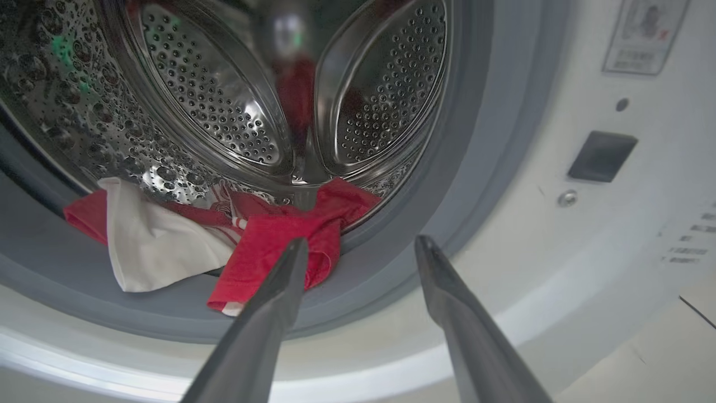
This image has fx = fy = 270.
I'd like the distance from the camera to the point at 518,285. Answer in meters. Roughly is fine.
0.17 m
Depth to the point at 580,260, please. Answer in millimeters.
147 mm
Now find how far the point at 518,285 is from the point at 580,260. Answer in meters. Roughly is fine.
0.04 m
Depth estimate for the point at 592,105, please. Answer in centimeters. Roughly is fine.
11 cm
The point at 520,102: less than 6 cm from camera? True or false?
false
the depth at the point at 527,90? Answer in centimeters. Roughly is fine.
11 cm
